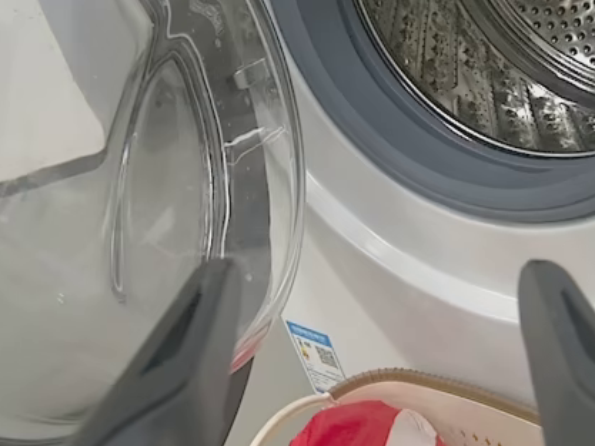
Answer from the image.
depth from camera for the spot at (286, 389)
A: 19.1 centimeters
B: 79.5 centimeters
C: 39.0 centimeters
B: 79.5 centimeters
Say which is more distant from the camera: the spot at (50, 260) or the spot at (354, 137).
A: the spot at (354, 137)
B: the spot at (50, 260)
A: the spot at (354, 137)
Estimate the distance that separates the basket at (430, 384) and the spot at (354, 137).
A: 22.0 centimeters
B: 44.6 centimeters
A: 22.0 centimeters
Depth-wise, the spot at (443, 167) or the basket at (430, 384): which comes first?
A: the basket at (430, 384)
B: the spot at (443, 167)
B: the spot at (443, 167)
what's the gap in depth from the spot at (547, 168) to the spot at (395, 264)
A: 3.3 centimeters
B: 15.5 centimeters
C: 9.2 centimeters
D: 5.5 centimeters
C: 9.2 centimeters
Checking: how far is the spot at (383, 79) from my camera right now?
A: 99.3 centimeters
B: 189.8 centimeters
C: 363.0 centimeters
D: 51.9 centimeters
D: 51.9 centimeters
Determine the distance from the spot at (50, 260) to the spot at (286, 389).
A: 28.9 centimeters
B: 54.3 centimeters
B: 54.3 centimeters
